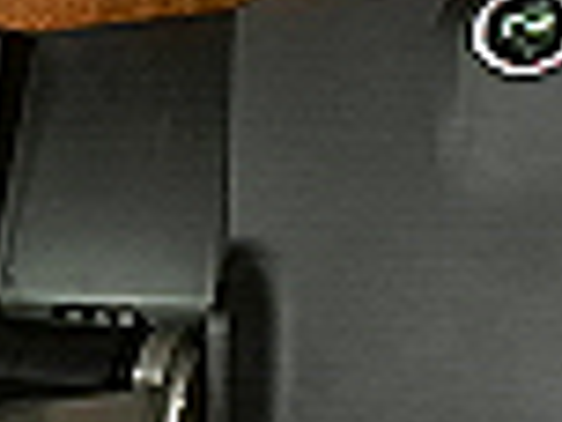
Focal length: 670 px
Question: Estimate the camera's range to the surface at x=25, y=55. I need it in centimetres. Roughly is fine.
Answer: approximately 51 cm

Question: What distance separates the surface at x=144, y=166 from the camera? I need it in centimetres. Roughly is fine.
Answer: approximately 48 cm

Question: How far is it from the surface at x=366, y=18 over to the surface at x=158, y=285? I need it in centimetres. Roughly is fine.
Answer: approximately 22 cm

Question: The surface at x=388, y=396 — depth? I need it in centimetres. Roughly is fine.
Answer: approximately 39 cm

Question: What's the straight distance from the surface at x=388, y=396 over to the surface at x=403, y=136? I need it in centimetres. Roughly is fine.
Answer: approximately 15 cm

Question: Tell me how far into the scene the surface at x=366, y=18 sits, measured from the camera. I need it in centimetres. Roughly is fine.
Answer: approximately 45 cm

Question: Please tell me the depth of the surface at x=11, y=277 as seen from the camera. I need it in centimetres. Roughly is fine.
Answer: approximately 48 cm

